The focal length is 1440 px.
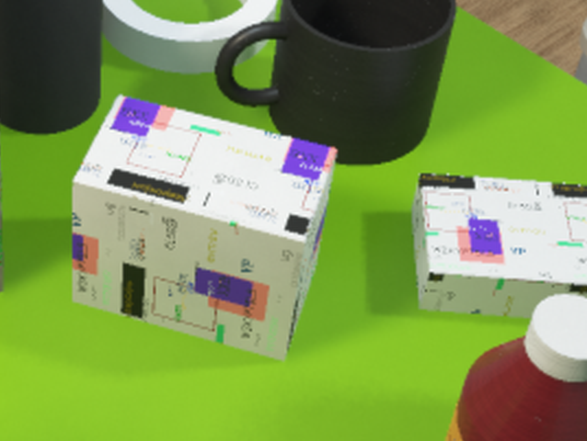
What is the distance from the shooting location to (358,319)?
28.47 inches

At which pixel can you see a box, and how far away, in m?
(200, 224), 0.647 m

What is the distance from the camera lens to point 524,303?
728 millimetres

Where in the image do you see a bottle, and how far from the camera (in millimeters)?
(526, 415), 542 millimeters

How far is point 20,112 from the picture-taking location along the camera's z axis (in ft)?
2.555

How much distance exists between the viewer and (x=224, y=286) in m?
0.672

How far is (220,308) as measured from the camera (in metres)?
0.683

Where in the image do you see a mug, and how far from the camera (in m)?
[340, 77], 0.757 m

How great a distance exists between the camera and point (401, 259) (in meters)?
0.755

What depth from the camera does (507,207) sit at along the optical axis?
74.8cm
